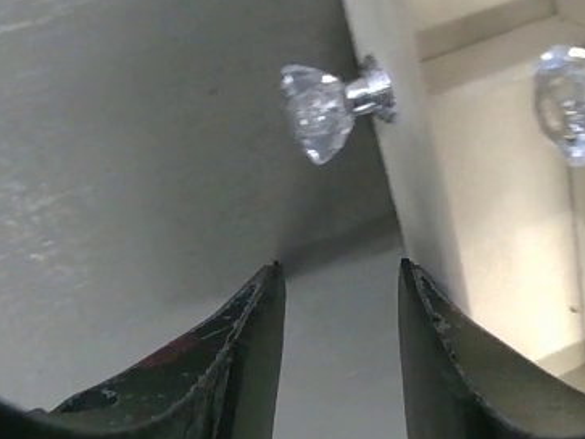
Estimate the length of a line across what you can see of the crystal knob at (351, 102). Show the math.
Physical span ≈ 2.1 cm
Edge pixels: (288, 119), (391, 93)
Span in the image = sqrt((391 - 288)^2 + (119 - 93)^2) = 106 px
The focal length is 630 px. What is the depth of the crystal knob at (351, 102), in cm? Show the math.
Distance = focal length * physical span / span in the image = 630 * 2.1 / 106 = 12.5 cm
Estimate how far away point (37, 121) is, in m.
0.122
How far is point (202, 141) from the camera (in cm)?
13.4
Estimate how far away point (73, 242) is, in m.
0.134
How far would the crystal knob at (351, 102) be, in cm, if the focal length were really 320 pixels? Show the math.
Distance = focal length * physical span / span in the image = 320 * 2.1 / 106 = 6.3 cm
